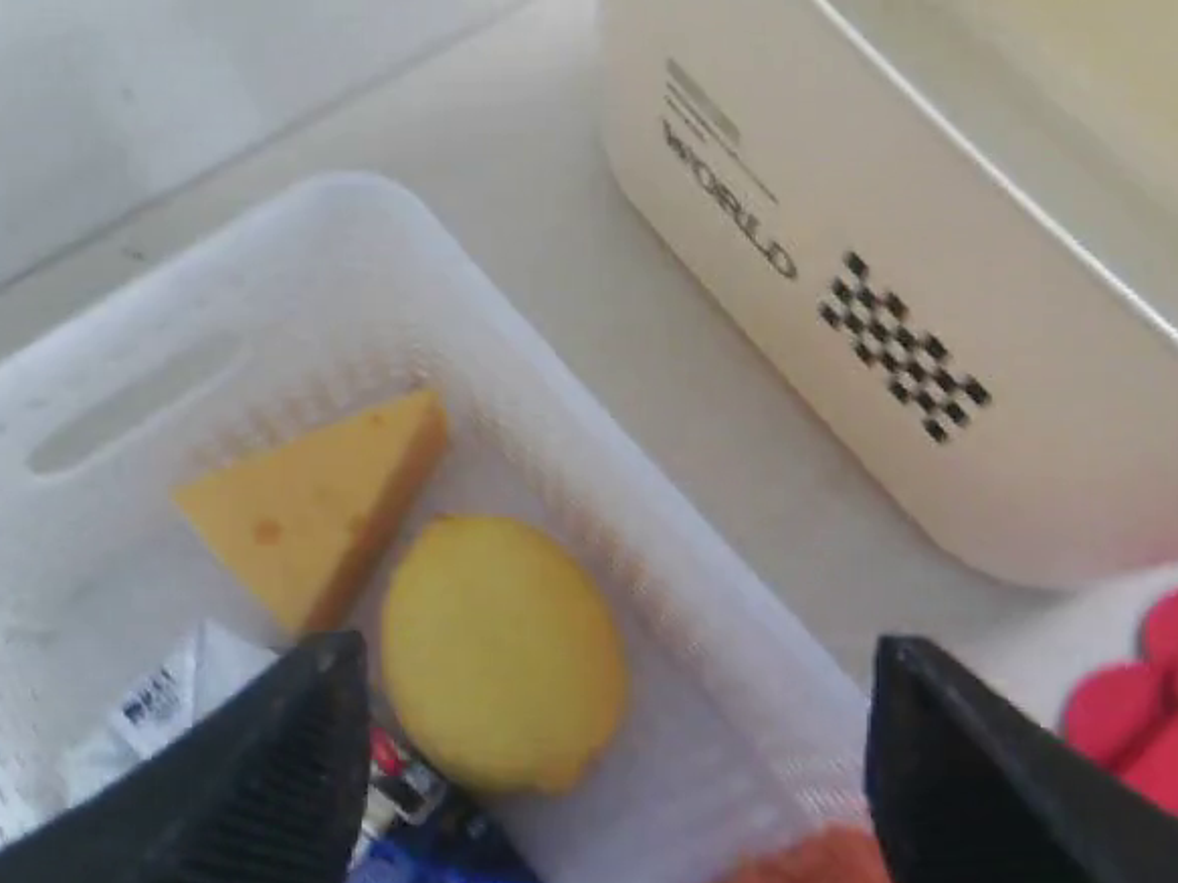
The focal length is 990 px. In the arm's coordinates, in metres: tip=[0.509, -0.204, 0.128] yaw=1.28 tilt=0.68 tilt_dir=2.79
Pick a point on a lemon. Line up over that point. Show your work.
Lemon: at (504, 649)
Going straight down, the gripper lands at: (598, 732)
Offset right in the image ≈ -0.021 m
Offset up in the image ≈ 0.017 m
Image right, in the arm's axes = (cos(yaw), sin(yaw)) = (cos(1.28), sin(1.28)) = (0.287, 0.958)
Image up, in the arm's axes = (-sin(yaw), cos(yaw)) = (-0.958, 0.287)
Move = offset right × image right + offset up × image up = -0.021 × (0.287, 0.958) + 0.017 × (-0.958, 0.287) = (-0.022, -0.015) m
New position = tip + move = (0.509, -0.204) + (-0.022, -0.015) = (0.487, -0.219) m
Distance to move = √((-0.022)² + (-0.015)²) = 0.027 m
Lined up before moving (within 0.02 m)? 0.027 ≥ 0.02, so no
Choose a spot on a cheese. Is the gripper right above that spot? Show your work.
Cheese: at (306, 516)
Going straight down, the gripper lands at: (598, 732)
Offset right in the image ≈ -0.072 m
Offset up in the image ≈ 0.051 m
Image right, in the arm's axes = (cos(yaw), sin(yaw)) = (cos(1.28), sin(1.28)) = (0.287, 0.958)
Image up, in the arm's axes = (-sin(yaw), cos(yaw)) = (-0.958, 0.287)
Move = offset right × image right + offset up × image up = -0.072 × (0.287, 0.958) + 0.051 × (-0.958, 0.287) = (-0.070, -0.054) m
New position = tip + move = (0.509, -0.204) + (-0.070, -0.054) = (0.439, -0.258) m
Distance to move = √((-0.070)² + (-0.054)²) = 0.088 m
Lined up (within 0.02 m)? 0.088 ≥ 0.02, so no
